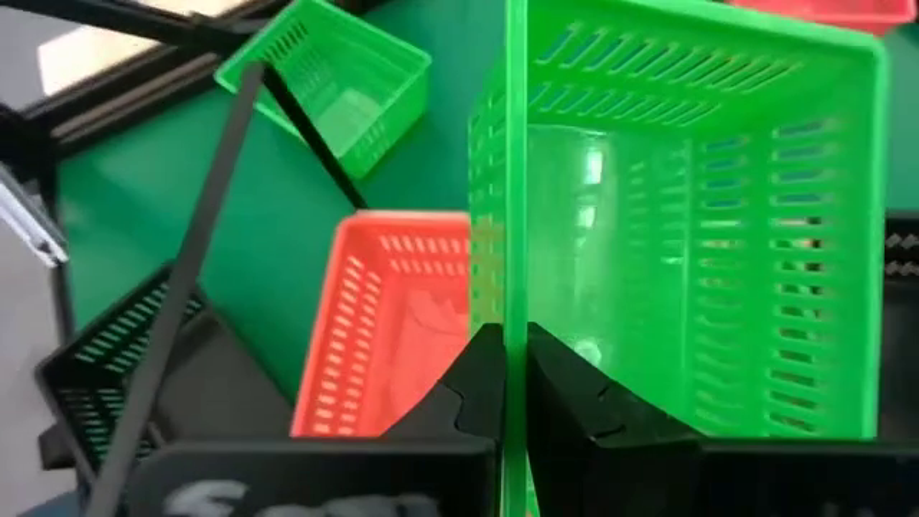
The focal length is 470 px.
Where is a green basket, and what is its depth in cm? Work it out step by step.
Location: (352, 71)
Edge pixels: (264, 28), (408, 128)
Size in pixels = sqrt((408 - 264)**2 + (128 - 28)**2) = 175 px
Physical size ~ 15.0 cm
Distance from the camera = focal length * physical size / size in pixels = 470 * 15.0 / 175 = 40.3 cm
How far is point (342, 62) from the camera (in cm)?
42.0
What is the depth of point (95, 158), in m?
0.435
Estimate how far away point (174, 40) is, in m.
0.402
